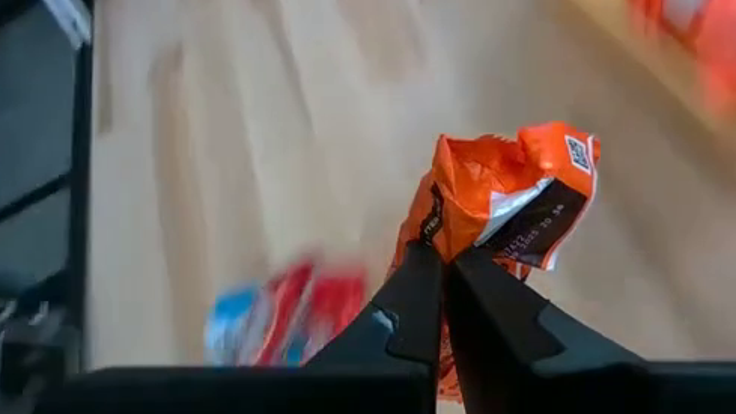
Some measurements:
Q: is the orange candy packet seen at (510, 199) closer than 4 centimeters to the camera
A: No.
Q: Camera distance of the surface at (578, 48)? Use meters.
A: 0.253 meters.
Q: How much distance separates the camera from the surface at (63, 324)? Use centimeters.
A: 33.0 centimeters.
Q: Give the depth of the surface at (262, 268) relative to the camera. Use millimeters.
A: 291 millimeters.
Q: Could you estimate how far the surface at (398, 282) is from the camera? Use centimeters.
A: 8.4 centimeters.
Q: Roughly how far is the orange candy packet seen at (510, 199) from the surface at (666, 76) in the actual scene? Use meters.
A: 0.181 meters.
